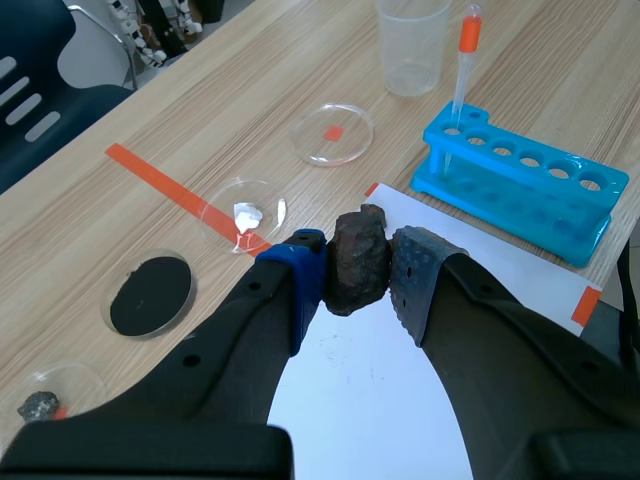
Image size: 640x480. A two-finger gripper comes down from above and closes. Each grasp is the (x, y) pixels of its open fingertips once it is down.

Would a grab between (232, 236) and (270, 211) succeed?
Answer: Yes

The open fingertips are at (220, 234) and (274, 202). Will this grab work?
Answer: Yes

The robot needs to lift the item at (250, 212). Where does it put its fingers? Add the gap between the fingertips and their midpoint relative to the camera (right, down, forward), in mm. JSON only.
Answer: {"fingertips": [[226, 229], [269, 206]], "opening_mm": 48, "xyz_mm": [-76, -30, 396]}

